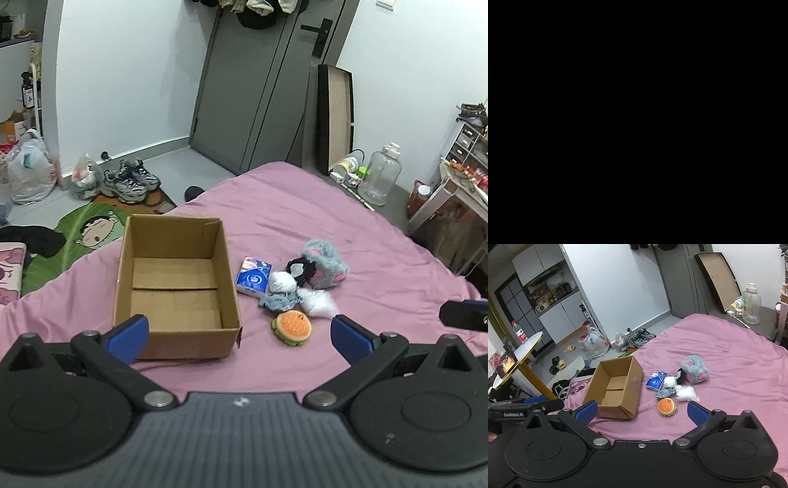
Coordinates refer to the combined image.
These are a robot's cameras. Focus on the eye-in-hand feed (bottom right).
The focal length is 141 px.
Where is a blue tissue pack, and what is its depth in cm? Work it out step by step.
Location: (656, 380)
Opposite edges: (651, 389), (661, 371)
Apparent size = √((661 − 651)² + (389 − 371)²) = 21 px
Real size ≈ 7.3 cm
Depth = focal length × real size / apparent size = 141 × 7.3 / 21 = 49.0 cm
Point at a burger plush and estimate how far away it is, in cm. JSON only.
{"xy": [667, 407], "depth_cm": 38.6}
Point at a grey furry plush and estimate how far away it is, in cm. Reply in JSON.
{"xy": [695, 372], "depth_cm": 40.1}
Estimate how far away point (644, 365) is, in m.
0.58
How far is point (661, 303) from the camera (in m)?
1.65
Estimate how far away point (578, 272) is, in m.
1.00
